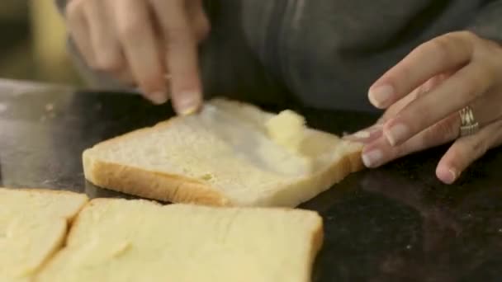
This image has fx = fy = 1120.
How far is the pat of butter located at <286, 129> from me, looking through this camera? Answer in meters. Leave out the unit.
0.605
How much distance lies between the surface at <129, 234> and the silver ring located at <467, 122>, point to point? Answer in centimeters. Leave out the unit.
20.9
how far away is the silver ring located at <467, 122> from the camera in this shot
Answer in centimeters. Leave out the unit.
61.8
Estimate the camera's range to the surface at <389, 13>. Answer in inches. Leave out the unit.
27.1
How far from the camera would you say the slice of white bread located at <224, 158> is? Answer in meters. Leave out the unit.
0.598
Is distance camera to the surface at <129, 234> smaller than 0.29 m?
nope
